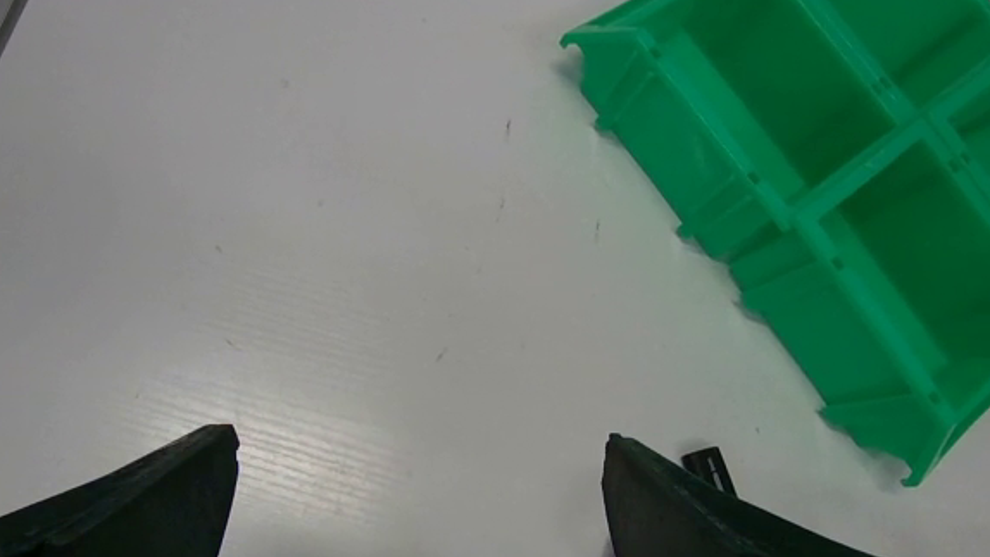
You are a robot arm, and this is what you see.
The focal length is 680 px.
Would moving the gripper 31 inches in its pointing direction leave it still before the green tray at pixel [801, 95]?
No.
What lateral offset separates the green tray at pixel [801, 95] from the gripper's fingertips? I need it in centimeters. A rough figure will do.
Right by 23 centimeters.
